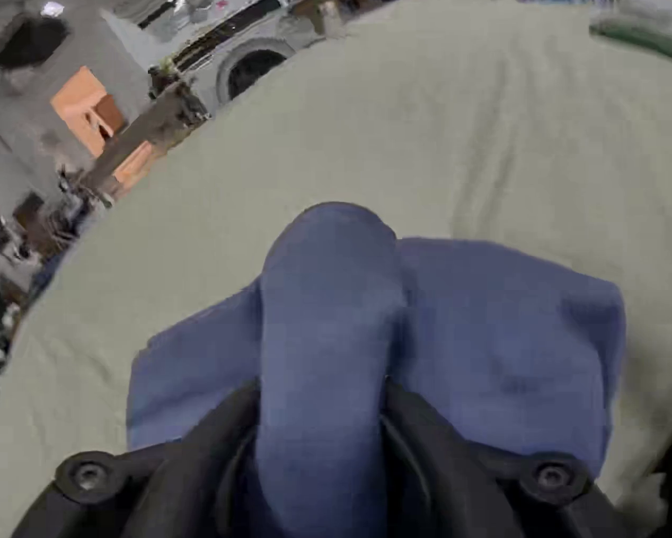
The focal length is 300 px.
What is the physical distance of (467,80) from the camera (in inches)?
10.49

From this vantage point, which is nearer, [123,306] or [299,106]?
[123,306]

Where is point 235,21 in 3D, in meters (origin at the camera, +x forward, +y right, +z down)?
(0.957, -0.432, -1.061)

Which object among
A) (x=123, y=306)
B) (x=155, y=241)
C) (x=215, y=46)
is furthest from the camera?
(x=215, y=46)

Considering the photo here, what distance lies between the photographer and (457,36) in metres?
0.351

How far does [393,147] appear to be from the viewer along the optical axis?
257 mm

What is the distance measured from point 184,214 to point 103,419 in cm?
29.2

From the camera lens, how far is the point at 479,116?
0.735 feet

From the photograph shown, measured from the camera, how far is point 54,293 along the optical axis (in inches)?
23.22

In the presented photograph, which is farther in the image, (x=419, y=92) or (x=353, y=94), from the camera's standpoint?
(x=353, y=94)

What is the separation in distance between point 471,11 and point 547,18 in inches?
7.29

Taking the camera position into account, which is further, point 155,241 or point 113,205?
point 113,205

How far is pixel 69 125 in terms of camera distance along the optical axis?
3.904 metres

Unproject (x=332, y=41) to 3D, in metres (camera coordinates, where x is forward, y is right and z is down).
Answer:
(0.681, -0.003, -0.632)

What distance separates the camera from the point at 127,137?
44.16 inches

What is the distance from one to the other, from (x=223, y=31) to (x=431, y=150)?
130.6 cm

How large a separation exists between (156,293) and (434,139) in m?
0.328

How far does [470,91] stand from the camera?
251mm

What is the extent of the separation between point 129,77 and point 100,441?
6.360 m

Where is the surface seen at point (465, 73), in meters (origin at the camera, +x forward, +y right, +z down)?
(0.276, 0.153, -0.216)

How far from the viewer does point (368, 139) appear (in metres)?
0.283

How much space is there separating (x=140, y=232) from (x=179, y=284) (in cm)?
26.2

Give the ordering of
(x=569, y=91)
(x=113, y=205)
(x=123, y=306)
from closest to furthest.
(x=569, y=91) → (x=123, y=306) → (x=113, y=205)
